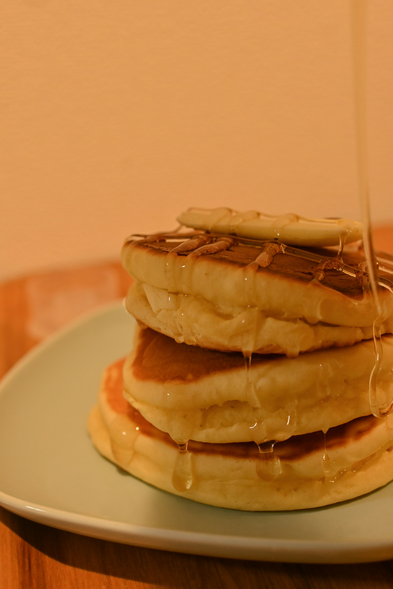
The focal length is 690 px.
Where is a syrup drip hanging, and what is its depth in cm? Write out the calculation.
Pixel: (268, 462)
Opposite edges: (266, 442), (269, 480)
Size in pixels = √((269 - 266)² + (480 - 442)²) = 38 px
True size ≈ 1.2 cm
Distance = focal length × true size / size in pixels = 690 × 1.2 / 38 = 21.8 cm
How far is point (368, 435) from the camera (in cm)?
21.1
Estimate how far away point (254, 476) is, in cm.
20.9
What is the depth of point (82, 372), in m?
0.297
